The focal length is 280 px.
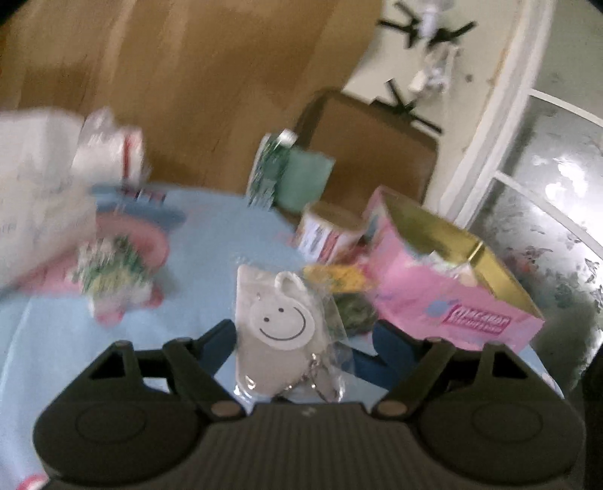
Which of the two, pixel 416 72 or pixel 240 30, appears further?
pixel 416 72

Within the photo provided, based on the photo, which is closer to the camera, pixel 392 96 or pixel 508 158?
pixel 392 96

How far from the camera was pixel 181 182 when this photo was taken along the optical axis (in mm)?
448

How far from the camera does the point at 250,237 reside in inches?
13.66

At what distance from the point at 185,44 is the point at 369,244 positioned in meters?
0.438

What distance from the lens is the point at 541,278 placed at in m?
0.477

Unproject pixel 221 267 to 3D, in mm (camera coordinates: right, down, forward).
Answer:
(-86, 10, 275)

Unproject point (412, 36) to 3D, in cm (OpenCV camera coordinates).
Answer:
(21.4, -45.0, 41.1)

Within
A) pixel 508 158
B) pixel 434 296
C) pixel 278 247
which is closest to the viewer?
pixel 434 296

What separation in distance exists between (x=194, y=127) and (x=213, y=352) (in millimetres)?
421

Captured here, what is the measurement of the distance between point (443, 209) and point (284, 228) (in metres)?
0.519

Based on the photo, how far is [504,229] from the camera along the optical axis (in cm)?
58.2

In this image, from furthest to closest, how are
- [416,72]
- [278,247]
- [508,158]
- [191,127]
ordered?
1. [508,158]
2. [416,72]
3. [191,127]
4. [278,247]

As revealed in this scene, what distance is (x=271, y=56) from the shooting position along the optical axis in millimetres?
373

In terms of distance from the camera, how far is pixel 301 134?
1.549 feet

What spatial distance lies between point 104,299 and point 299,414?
178mm

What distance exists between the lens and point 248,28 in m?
0.328

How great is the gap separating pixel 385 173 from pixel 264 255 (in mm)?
370

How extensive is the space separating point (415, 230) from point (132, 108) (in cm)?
60.4

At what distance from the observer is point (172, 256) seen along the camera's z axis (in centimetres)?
25.8

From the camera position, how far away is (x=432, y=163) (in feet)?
1.934

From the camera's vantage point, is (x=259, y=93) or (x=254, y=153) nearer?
(x=259, y=93)

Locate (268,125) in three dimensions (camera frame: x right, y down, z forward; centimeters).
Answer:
(-6.9, -23.3, 45.6)
